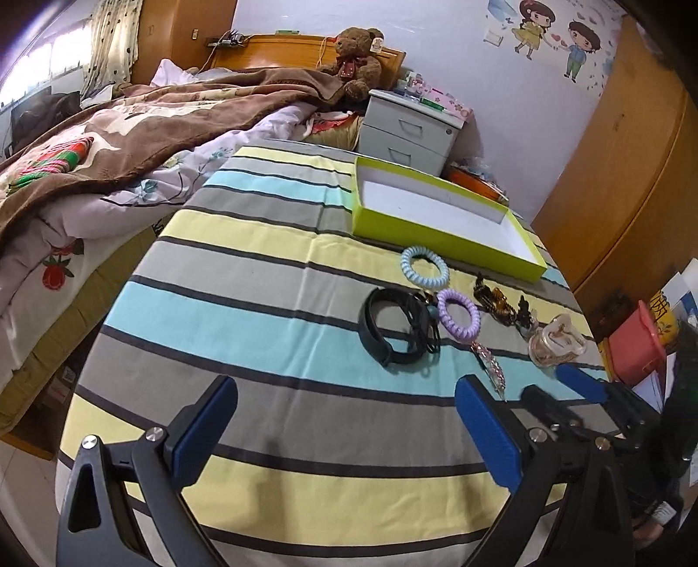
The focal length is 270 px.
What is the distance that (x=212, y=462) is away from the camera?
0.11 m

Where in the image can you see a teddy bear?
(356, 57)

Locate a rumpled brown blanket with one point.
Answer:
(144,127)

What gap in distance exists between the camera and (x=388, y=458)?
5.54 inches

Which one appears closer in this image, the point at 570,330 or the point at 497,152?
the point at 570,330

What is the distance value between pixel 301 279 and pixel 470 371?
0.16 meters

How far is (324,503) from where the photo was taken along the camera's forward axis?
11.5 centimetres

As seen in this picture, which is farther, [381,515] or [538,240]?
[538,240]

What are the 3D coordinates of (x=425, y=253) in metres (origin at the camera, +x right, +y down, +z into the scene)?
(0.085, -0.049, 0.270)

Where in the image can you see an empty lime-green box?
[436,223]

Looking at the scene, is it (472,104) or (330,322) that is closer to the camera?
(330,322)

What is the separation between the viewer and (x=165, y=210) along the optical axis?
0.40 metres

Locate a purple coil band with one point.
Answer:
(458, 314)

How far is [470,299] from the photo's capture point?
0.24 metres

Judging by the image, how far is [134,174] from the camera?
0.34 meters

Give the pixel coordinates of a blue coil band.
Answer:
(424,266)

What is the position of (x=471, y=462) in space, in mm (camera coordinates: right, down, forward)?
(88, 113, 146)

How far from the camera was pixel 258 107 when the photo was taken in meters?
0.67

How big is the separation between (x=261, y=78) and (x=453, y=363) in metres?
1.39

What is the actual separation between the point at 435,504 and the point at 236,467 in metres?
0.12

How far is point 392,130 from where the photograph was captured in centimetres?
93.5

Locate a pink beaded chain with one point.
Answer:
(491,364)

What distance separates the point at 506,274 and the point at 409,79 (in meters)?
1.31
